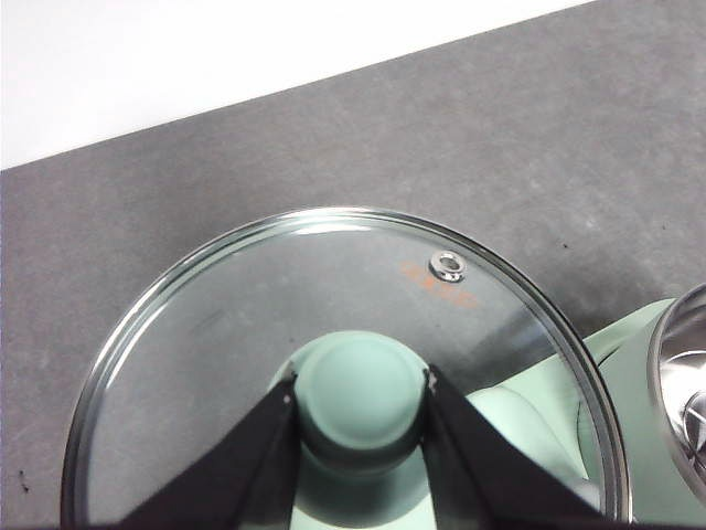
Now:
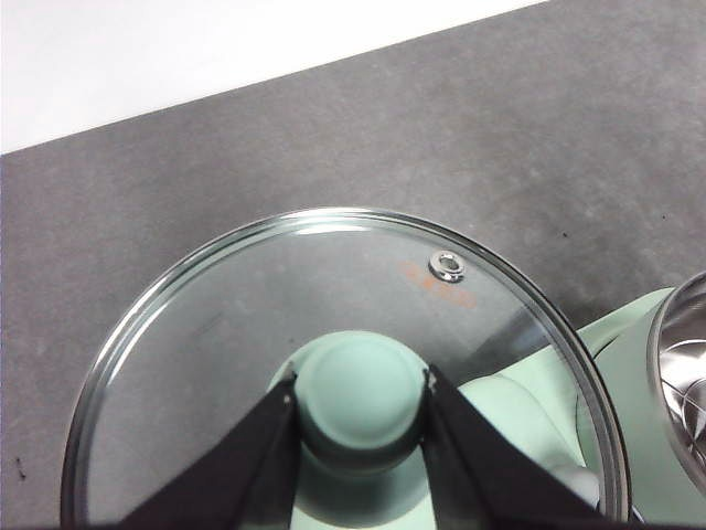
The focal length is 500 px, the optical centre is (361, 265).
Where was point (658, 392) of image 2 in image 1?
[658, 401]
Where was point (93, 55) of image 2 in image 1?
[98, 71]
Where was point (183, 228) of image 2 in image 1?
[186, 240]
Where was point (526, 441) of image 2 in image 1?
[528, 452]
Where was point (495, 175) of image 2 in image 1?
[496, 186]
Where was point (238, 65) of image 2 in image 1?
[241, 80]
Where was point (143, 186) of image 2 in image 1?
[147, 199]
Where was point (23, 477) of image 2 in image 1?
[26, 490]
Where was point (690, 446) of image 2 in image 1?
[691, 458]
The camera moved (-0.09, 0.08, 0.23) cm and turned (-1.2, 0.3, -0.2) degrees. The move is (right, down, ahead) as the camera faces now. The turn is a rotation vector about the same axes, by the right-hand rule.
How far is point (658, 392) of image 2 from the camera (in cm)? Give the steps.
In image 1: (658, 401)
Lens distortion: small
Corrected for the turn = (658, 401) rotated by (1.2, -0.3, 0.2) degrees = (652, 390)
Disparity in x = 652 - 658 = -6 px, too small to triangulate
Depth ≈ 23.7 cm
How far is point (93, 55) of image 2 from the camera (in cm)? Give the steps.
In image 1: (98, 71)
Lens distortion: small
Corrected for the turn = (98, 71) rotated by (1.2, -0.3, 0.2) degrees = (93, 57)
Disparity in y = 57 - 55 = 2 px, too small to triangulate
Depth ≈ 40.9 cm
